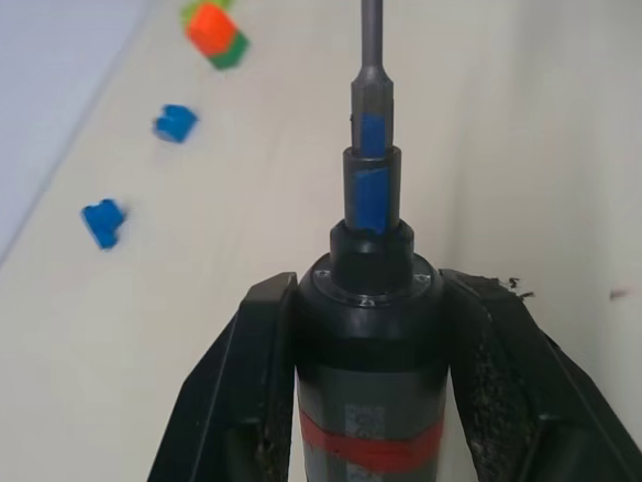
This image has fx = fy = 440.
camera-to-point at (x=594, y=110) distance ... 20.9 cm
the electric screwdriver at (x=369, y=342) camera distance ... 7.6 cm
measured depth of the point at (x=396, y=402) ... 8.0 cm
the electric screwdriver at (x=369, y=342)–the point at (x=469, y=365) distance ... 1.9 cm
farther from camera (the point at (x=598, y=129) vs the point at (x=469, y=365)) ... the point at (x=598, y=129)
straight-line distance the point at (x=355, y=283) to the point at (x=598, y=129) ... 18.8 cm
